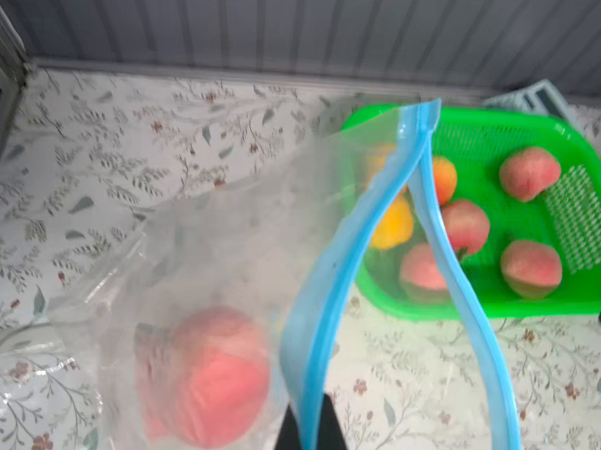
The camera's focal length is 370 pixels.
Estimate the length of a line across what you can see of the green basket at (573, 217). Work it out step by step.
Actual size ≈ 25.6 cm
Opposite edges: (515, 113), (565, 313)
Size in pixels = sqrt((565 - 515)^2 + (313 - 113)^2) = 206 px
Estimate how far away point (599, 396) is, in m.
0.47
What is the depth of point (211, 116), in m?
0.56
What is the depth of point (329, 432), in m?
0.08
